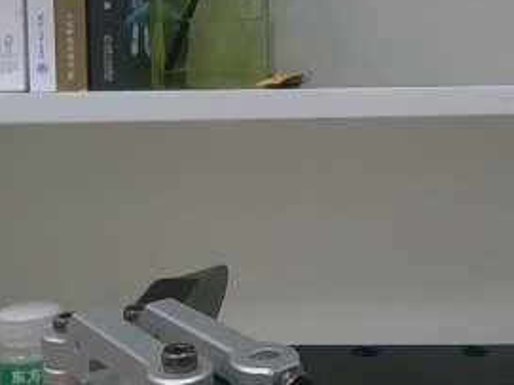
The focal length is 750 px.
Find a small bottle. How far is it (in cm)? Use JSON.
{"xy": [213, 8], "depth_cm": 56.5}
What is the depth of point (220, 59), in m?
0.57
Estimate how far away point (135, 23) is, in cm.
52.0
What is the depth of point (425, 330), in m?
0.72
